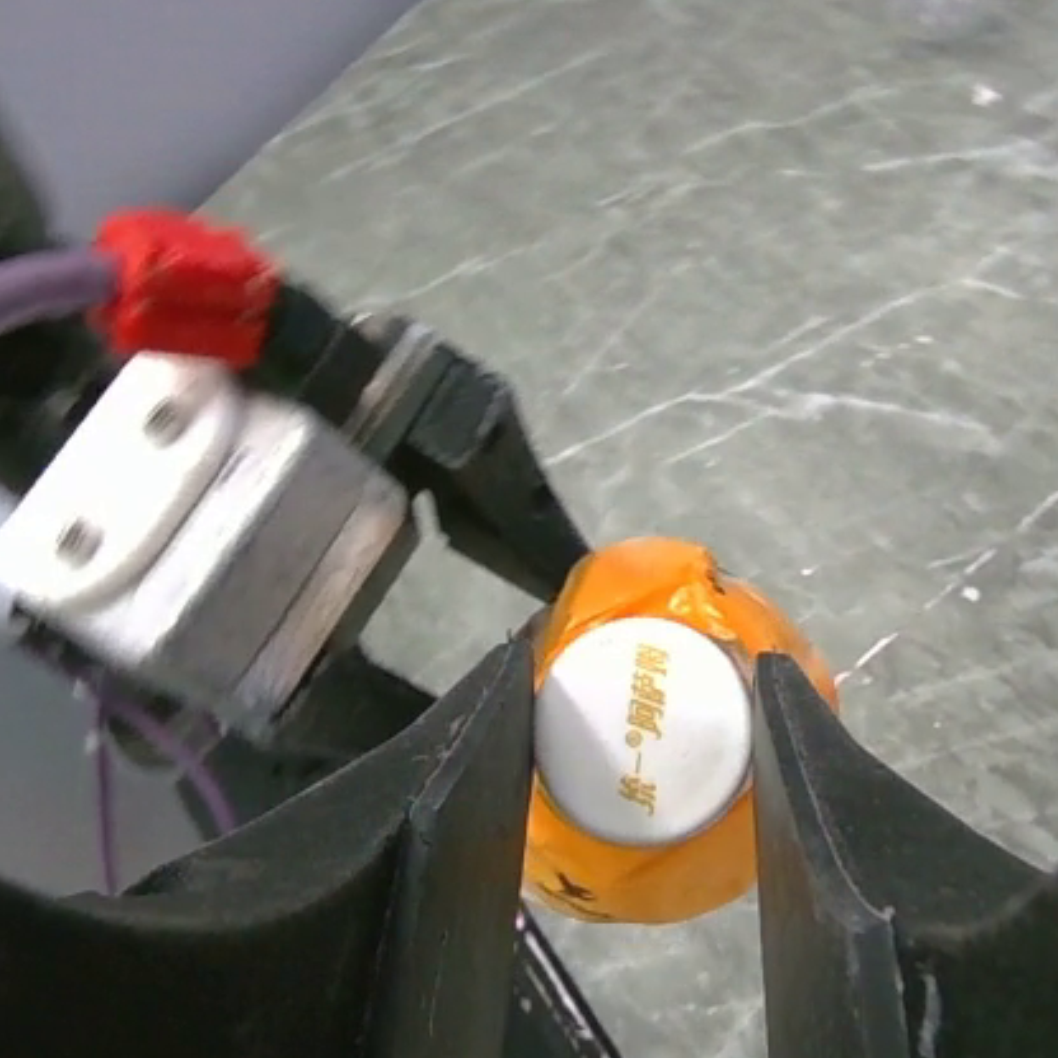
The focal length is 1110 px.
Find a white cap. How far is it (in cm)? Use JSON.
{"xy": [639, 721], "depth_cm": 14.2}
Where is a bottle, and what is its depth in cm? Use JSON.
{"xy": [639, 830], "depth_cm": 13.9}
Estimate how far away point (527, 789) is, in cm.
12.9
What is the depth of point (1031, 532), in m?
0.499
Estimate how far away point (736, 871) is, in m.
0.168
